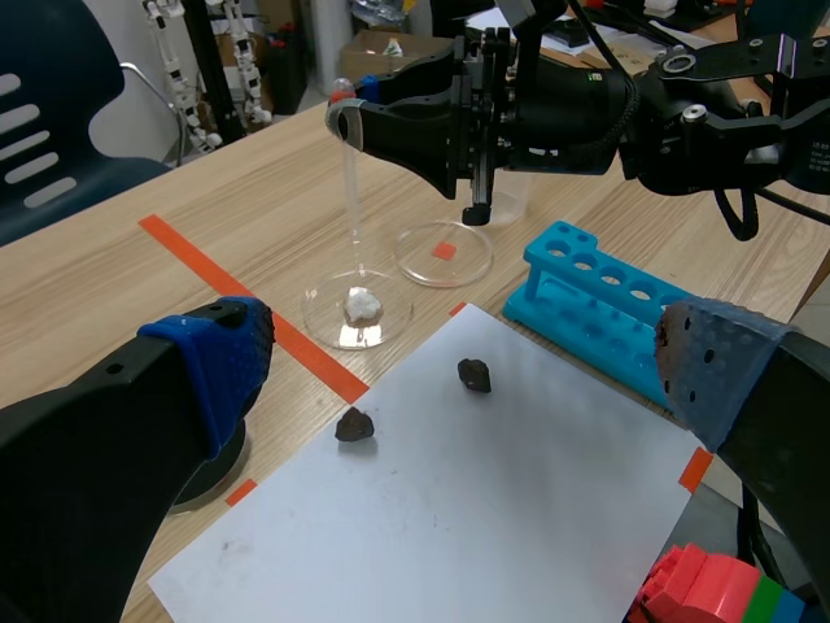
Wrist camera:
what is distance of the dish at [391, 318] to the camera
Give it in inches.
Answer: 16.7 inches
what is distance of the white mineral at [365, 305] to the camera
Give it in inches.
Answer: 16.6 inches
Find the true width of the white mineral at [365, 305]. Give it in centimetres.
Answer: 3.1 centimetres
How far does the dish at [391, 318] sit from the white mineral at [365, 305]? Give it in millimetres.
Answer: 24 millimetres
